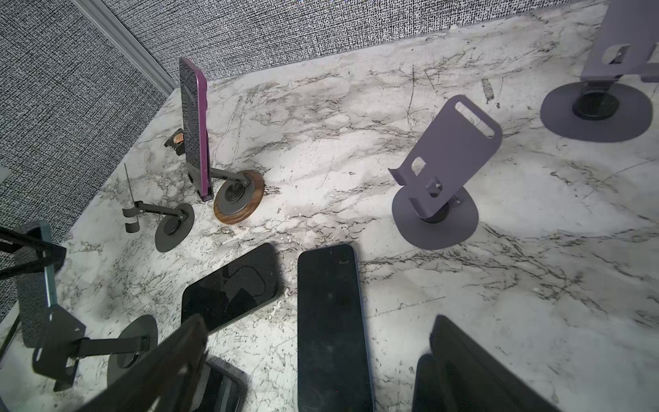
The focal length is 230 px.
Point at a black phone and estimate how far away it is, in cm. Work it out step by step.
Location: (333, 351)
Edges: (297, 328), (364, 327)
Apparent size = √((364 - 297)² + (328 - 327)²) = 67 px
True size ≈ 7.1 cm
Distance from the camera = focal length · true size / apparent size = 230 · 7.1 / 67 = 24.4 cm
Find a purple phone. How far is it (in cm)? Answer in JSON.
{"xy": [191, 75], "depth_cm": 25.4}
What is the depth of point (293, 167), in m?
0.383
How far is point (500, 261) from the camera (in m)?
0.216
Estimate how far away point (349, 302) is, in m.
0.237
